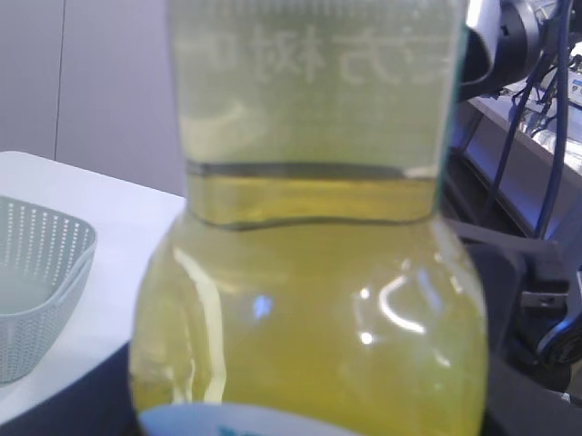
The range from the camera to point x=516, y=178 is 264.9 cm.
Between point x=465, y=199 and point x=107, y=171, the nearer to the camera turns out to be point x=107, y=171.
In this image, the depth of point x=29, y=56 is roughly 107.8 cm.
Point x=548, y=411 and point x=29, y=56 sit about 126.9 cm from each other.
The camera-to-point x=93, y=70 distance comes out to 110.0 cm.
